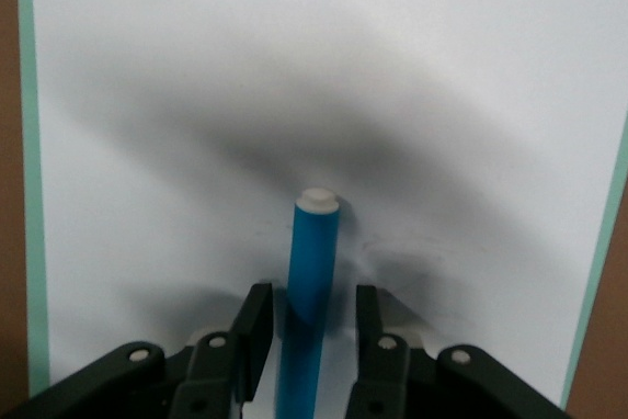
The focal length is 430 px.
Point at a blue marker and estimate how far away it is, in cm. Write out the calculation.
Position in the image: (316, 216)
Edge pixels: (288, 302), (326, 306)
Apparent size = sqrt((326 - 288)**2 + (306 - 302)**2) = 38 px
Real size ~ 1.4 cm
Depth = focal length * real size / apparent size = 430 * 1.4 / 38 = 15.8 cm
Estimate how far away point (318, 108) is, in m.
0.150
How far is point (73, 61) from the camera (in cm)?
14.7
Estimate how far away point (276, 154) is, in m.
0.153
